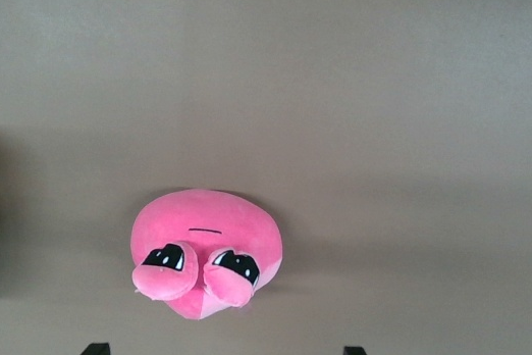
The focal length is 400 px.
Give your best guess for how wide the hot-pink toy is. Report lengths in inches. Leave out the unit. 7.0
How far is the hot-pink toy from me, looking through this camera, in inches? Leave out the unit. 15.8
